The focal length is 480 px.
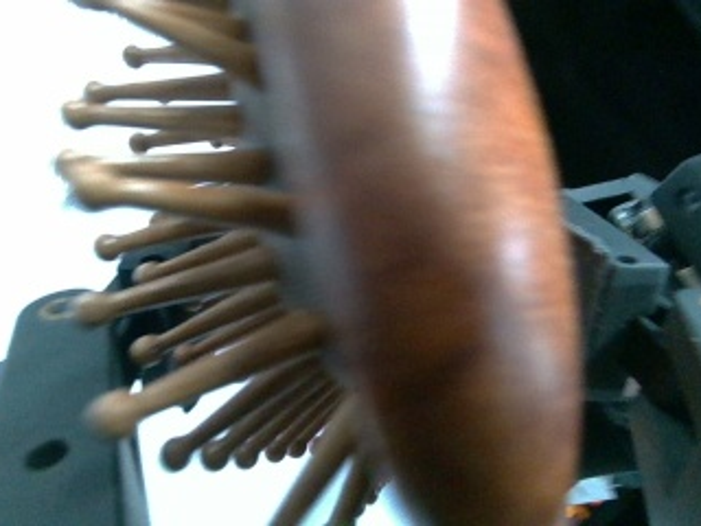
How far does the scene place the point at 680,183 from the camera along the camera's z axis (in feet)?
0.579

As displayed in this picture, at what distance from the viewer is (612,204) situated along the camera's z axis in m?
0.195

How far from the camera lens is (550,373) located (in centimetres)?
6.2

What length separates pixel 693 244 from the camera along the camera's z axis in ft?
0.576

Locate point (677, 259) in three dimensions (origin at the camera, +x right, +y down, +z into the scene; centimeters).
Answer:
(12.4, -0.1, 18.3)

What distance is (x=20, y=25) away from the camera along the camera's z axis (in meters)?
0.298

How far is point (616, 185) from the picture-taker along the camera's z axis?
199 millimetres

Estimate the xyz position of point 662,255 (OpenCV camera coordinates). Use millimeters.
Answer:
(119, -3, 184)

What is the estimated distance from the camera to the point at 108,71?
12.88 inches

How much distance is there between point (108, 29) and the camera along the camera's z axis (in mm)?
348

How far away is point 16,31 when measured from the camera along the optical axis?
292 mm
